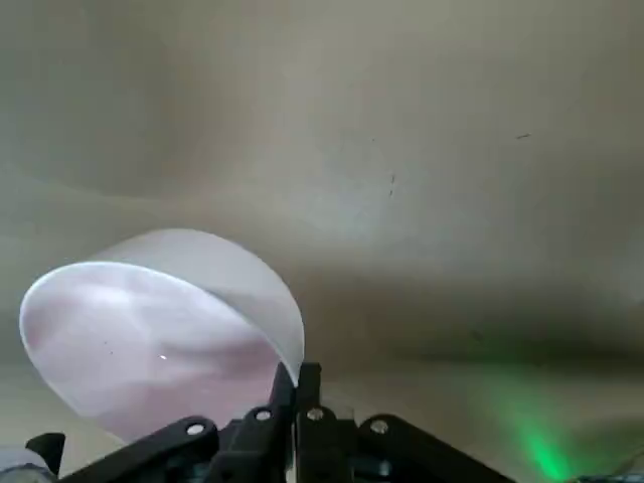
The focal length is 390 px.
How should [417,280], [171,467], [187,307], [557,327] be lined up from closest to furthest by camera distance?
[171,467] < [187,307] < [417,280] < [557,327]

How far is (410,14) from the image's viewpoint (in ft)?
0.791

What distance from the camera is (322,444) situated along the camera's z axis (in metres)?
0.092

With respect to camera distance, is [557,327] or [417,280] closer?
[417,280]

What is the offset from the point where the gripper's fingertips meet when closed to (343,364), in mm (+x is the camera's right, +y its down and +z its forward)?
(29, 67, 233)

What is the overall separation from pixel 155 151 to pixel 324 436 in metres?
0.223

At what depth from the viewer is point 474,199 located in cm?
31.7

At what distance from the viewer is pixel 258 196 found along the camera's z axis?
0.285 meters

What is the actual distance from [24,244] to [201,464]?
259 millimetres

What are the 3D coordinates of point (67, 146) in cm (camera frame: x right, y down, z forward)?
(-16.3, -6.2, 24.6)

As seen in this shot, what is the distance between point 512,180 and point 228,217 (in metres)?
0.226

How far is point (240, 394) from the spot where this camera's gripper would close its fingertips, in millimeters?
49

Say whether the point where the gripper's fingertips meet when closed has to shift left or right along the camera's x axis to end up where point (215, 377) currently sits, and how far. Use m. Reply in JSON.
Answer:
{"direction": "left", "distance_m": 0.045}

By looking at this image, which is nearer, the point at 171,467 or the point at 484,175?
the point at 171,467

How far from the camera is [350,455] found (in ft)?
0.307

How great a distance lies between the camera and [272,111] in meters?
0.257

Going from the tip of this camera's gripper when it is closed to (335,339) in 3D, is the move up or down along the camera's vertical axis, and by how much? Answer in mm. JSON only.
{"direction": "down", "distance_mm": 37}

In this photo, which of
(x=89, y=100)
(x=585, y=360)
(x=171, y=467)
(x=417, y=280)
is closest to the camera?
(x=171, y=467)

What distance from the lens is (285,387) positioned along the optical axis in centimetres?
12.7

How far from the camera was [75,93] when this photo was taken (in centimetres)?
23.2

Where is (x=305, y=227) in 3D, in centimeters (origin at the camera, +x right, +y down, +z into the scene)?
(-1.4, -1.2, 30.5)

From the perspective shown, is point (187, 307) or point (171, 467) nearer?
point (171, 467)

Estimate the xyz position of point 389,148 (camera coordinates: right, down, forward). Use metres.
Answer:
(0.048, -0.069, 0.283)

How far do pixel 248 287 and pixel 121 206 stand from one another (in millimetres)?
185

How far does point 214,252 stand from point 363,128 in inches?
6.75

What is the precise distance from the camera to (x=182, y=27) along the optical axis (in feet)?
0.737

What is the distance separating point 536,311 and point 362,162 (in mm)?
253
